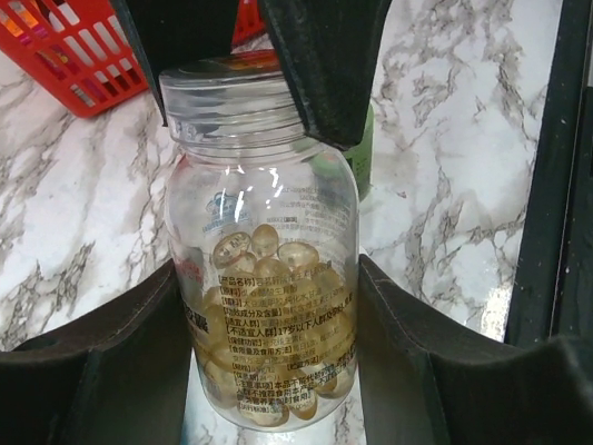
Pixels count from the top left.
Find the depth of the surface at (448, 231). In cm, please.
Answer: Around 38.7cm.
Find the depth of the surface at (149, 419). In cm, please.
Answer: Around 9.5cm.
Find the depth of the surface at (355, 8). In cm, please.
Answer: Around 8.9cm.
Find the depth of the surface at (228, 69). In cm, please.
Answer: Around 9.2cm.
